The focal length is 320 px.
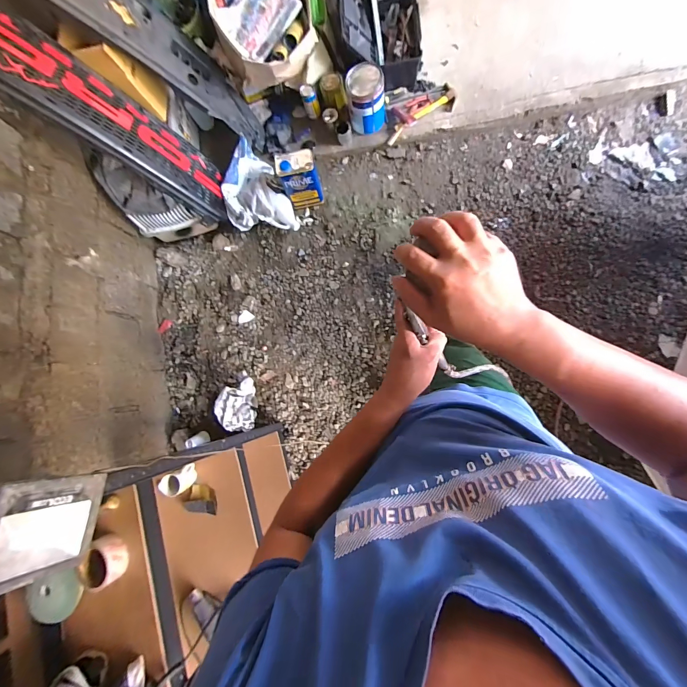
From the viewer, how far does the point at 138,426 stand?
5.004 feet

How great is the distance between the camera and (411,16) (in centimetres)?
142.5

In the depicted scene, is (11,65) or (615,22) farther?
(615,22)

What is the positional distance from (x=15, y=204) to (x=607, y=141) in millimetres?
2398

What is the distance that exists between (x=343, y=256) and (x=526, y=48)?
1286 mm

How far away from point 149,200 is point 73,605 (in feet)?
4.618

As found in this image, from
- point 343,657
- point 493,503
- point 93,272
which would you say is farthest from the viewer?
point 93,272

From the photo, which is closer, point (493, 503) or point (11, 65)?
point (493, 503)

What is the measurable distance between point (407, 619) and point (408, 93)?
1.927 m

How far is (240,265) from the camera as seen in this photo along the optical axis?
168.3cm

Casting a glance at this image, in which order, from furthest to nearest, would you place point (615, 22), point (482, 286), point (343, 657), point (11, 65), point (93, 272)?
1. point (615, 22)
2. point (93, 272)
3. point (11, 65)
4. point (482, 286)
5. point (343, 657)

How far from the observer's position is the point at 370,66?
1.346 meters

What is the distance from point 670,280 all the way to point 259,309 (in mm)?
1862

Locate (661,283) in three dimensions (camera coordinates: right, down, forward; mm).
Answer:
(1369, -258, 1368)

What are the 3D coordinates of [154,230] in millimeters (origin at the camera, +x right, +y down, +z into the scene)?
(-933, -556, 1572)

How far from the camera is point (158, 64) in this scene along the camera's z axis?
1242 mm

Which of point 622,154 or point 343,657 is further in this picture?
point 622,154

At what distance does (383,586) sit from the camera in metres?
0.219

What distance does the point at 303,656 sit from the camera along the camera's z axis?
0.205 m

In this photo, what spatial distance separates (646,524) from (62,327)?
158.2 centimetres

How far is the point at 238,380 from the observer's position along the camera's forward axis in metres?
1.612

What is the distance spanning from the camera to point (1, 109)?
1.044 m

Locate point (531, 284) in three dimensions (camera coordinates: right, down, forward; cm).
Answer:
(85.0, -26.7, 144.0)
